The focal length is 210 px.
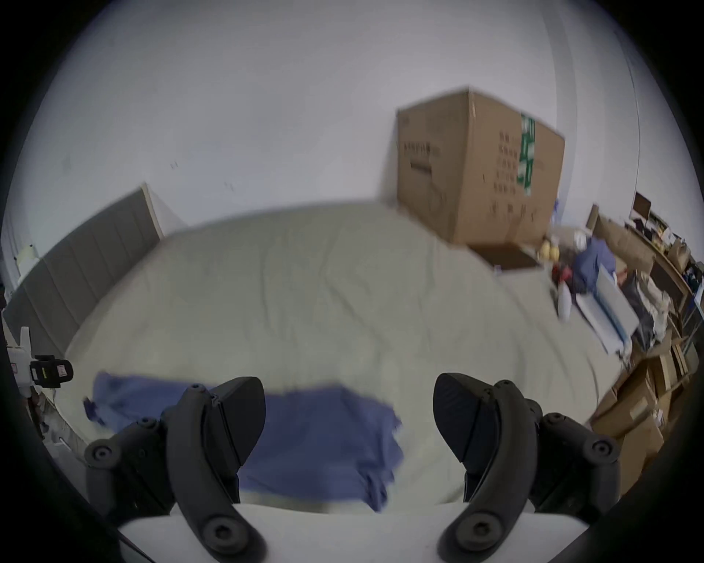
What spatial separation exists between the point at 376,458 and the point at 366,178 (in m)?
1.135

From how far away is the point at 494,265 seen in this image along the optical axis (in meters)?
0.532

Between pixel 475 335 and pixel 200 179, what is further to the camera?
pixel 200 179

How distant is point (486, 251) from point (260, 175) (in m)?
1.079

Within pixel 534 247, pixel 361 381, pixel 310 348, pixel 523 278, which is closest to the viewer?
pixel 361 381

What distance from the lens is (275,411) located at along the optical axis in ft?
0.805

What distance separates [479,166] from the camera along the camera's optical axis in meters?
0.471

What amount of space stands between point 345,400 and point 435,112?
0.849m

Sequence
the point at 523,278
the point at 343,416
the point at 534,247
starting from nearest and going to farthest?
the point at 343,416, the point at 523,278, the point at 534,247

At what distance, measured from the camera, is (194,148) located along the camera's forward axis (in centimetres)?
74.4

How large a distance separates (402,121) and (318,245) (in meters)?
0.779

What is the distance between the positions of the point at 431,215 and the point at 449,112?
0.384 meters

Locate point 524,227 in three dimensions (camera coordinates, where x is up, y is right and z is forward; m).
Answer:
(0.210, 0.658, 0.600)

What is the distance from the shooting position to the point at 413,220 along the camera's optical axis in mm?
810

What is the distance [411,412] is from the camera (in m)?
0.245

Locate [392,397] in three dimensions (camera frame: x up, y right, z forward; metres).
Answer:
(-0.165, 0.058, 0.265)

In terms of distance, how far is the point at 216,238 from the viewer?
2.495 ft

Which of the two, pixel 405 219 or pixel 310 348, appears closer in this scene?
pixel 310 348

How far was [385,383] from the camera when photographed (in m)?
0.284

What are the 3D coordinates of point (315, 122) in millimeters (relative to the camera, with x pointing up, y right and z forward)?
(780, -180, 815)

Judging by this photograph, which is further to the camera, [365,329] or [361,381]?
[365,329]

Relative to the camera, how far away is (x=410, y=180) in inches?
33.93

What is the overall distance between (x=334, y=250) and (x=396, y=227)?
0.277m
